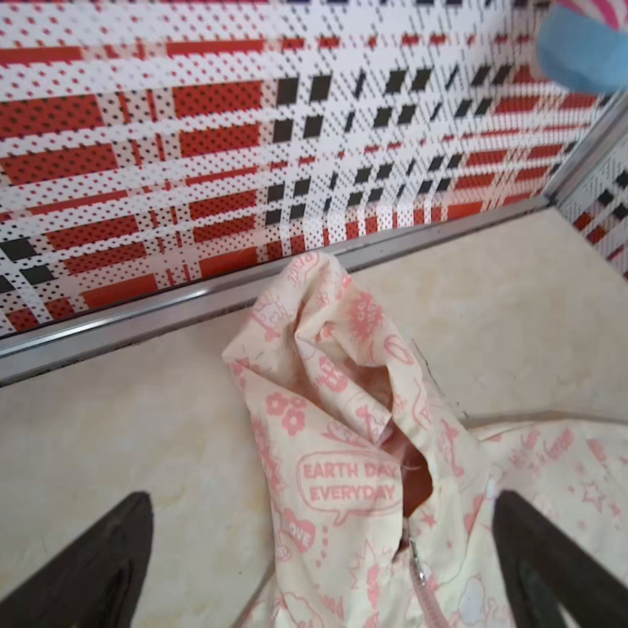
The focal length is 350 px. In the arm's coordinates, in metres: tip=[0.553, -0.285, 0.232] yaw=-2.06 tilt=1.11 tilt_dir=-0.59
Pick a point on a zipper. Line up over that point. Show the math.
Zipper: at (427, 603)
Spot straight below the gripper: (262, 558)
Gap right in the image ~ 0.123 m
Gap up in the image ~ -0.025 m
Image right, in the arm's axes = (cos(yaw), sin(yaw)) = (cos(-2.06), sin(-2.06)) = (-0.470, -0.883)
Image up, in the arm's axes = (-sin(yaw), cos(yaw)) = (0.883, -0.470)
Move = gap right * image right + gap up * image up = 0.123 * (-0.470, -0.883) + (-0.025) * (0.883, -0.470) = (-0.080, -0.097) m
Target = tip + move = (0.553, -0.285) + (-0.080, -0.097) = (0.473, -0.382) m
Length of the move = sqrt((-0.080)**2 + (-0.097)**2) = 0.126 m
Lined up to begin with (within 0.02 m)? 0.126 >= 0.02, so no
